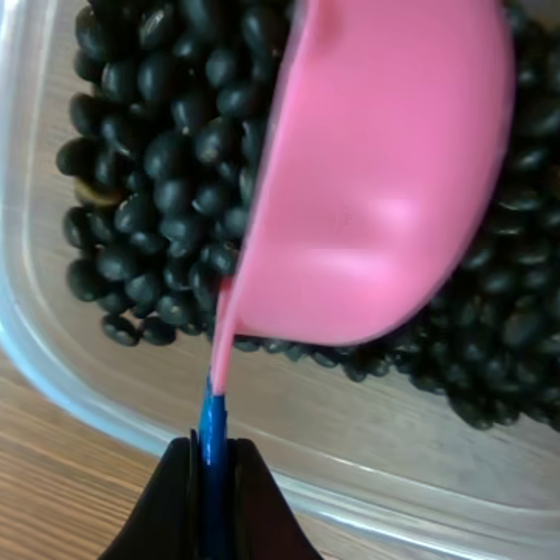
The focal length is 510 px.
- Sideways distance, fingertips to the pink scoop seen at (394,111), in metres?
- 0.032 metres to the right.
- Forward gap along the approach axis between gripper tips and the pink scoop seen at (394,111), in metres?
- Around 0.023 metres.
